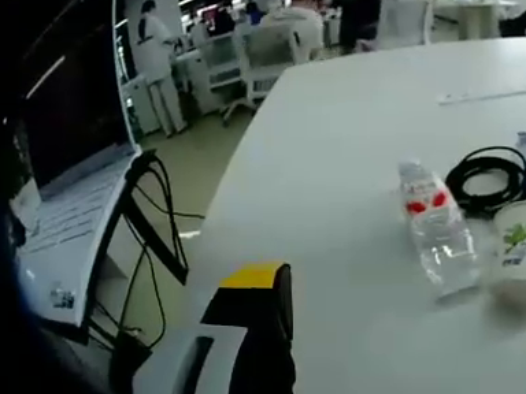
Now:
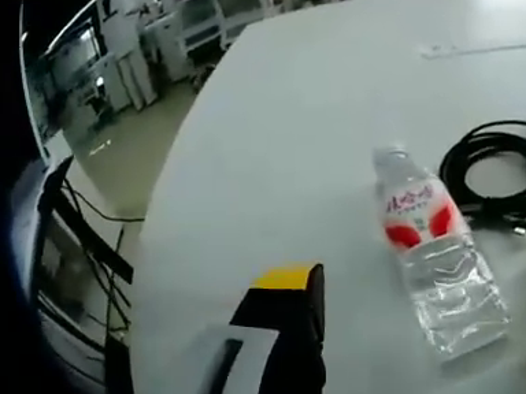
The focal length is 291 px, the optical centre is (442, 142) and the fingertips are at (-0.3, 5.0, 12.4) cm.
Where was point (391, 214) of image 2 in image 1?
[409, 195]
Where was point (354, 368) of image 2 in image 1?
[370, 309]
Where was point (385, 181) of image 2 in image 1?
[406, 180]
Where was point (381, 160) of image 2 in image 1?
[403, 171]
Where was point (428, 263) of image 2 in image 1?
[433, 232]
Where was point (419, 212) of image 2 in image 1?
[427, 194]
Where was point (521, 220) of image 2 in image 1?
[497, 210]
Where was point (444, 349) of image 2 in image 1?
[441, 287]
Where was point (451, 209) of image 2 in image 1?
[447, 195]
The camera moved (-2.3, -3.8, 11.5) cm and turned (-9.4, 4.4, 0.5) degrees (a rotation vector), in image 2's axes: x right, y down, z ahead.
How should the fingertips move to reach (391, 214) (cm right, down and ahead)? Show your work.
In image 1: (409, 195)
Lens distortion: small
Without the rotation = (409, 195) rotated by (9.4, -4.4, -0.5) degrees = (387, 147)
Disparity in y = 147 - 214 = -67 px
Pixels from centre = 147 - 142 = 5 px
Depth = (focal length * move down - pixels from centre * move ahead) / disparity = (291 * (-3.8) - 5 * 11.5) / (-67) = (-1105.8 - 57.5) / (-67) = -1163.3 / (-67) = 17.4 cm
Right of the camera: about -3.2 cm
Down from the camera: about 4.5 cm
From the fingertips = (right, down, depth) - fingertips = (-3.2, 4.5, 17.4) - (-0.3, 5.0, 12.4) = (-2.9, -0.5, 5.0) cm
Would the fingertips close on that exact spot? no
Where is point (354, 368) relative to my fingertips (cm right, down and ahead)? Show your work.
In image 1: (370, 309)
Lens distortion: too large to triangulate
Estimated depth: about 14.0 cm
Right of the camera: about -5.8 cm
Down from the camera: about 14.7 cm
From the fingertips = (right, down, depth) - fingertips = (-5.8, 14.7, 14.0) - (-0.3, 5.0, 12.4) = (-5.5, 9.7, 1.6) cm
Would the fingertips close on that exact spot? no
